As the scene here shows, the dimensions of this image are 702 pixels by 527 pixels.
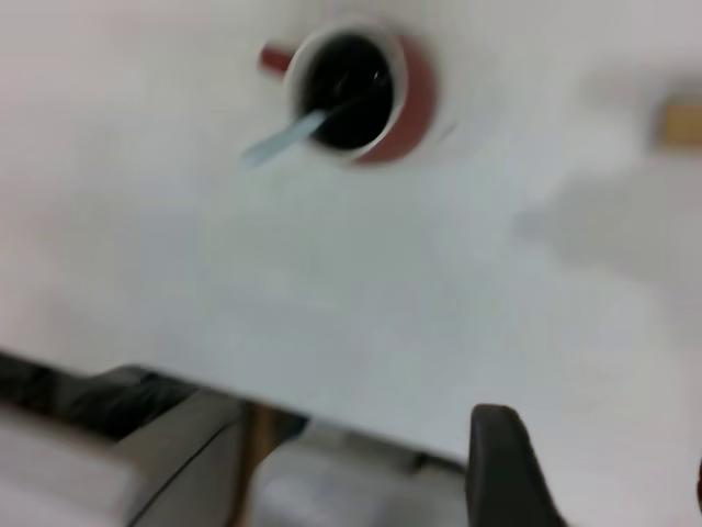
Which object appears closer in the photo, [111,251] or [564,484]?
[564,484]

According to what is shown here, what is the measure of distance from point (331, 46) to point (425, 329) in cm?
22.8

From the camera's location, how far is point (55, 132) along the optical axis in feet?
2.06

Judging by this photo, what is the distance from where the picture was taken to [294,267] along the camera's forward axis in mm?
567

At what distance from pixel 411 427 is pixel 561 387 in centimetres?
12.4

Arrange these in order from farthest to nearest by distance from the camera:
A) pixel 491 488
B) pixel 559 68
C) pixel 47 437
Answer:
pixel 47 437 → pixel 559 68 → pixel 491 488

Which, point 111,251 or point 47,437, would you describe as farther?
point 47,437

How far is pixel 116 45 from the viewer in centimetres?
59.1

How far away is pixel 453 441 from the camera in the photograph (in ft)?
1.78

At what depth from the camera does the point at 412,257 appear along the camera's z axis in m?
0.53

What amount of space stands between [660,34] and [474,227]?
17.7cm

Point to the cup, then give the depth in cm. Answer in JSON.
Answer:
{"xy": [366, 94], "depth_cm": 45.0}

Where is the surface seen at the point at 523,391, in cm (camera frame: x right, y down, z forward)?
(13.7, 9.4, 51.7)

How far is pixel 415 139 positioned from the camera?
50.5 cm

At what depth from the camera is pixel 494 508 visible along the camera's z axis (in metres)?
0.09

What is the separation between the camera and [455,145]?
503 millimetres

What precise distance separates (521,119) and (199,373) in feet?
1.17

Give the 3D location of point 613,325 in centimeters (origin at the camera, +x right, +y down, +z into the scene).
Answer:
(19.4, 4.1, 48.7)
